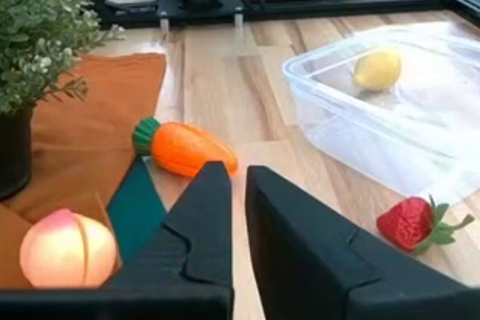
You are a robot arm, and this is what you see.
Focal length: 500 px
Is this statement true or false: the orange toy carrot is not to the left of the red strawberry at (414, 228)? false
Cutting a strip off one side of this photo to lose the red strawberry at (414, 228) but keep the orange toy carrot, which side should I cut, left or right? right
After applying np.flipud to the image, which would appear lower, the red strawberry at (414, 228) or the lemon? the lemon
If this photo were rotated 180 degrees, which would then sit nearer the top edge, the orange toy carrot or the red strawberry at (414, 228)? the red strawberry
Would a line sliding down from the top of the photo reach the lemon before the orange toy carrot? yes
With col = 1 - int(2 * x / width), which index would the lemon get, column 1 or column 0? column 0
